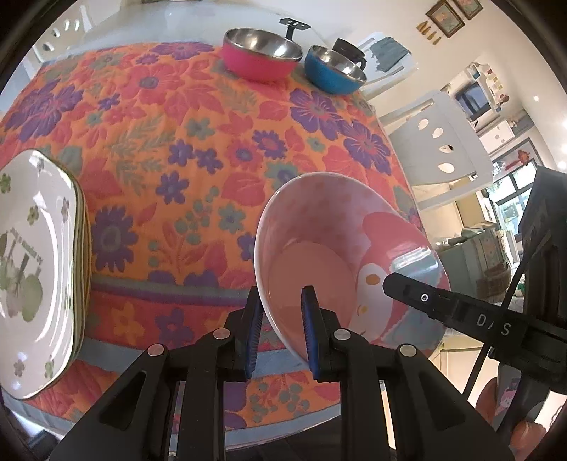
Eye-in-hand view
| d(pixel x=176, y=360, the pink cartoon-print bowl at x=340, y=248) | 15.8 cm |
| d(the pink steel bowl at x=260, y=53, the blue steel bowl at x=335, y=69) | 13.8 cm |
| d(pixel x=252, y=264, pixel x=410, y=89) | 165.1 cm |
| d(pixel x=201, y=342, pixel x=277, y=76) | 32.2 cm |
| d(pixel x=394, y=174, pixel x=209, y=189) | 29.2 cm |
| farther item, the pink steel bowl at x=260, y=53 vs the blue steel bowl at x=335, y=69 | The blue steel bowl |
